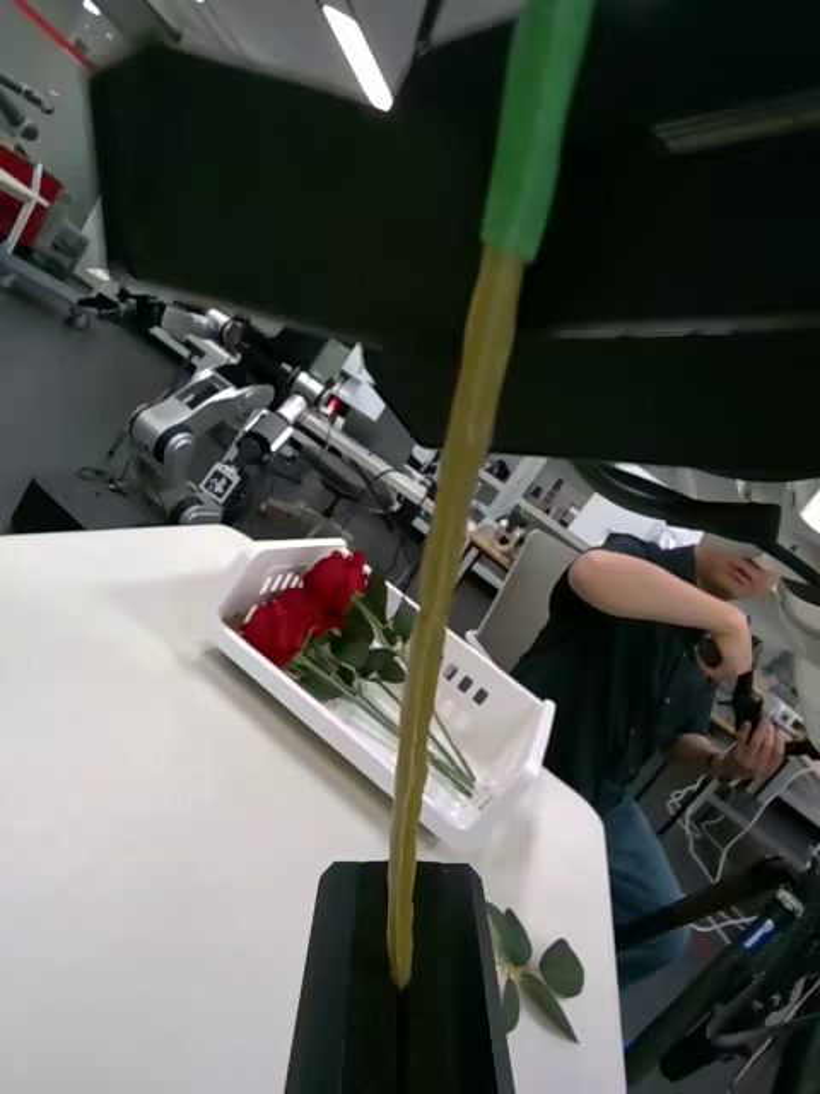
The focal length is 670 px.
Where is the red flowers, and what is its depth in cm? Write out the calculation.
Position in the image: (310, 612)
Edges: (296, 586), (328, 631)
Size in pixels = √((328 - 296)² + (631 - 586)²) = 55 px
Real size ≈ 6.6 cm
Distance = focal length · real size / size in pixels = 670 · 6.6 / 55 = 80.4 cm
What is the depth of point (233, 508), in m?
2.436
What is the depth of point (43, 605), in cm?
59.9
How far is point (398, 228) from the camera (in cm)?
8.4
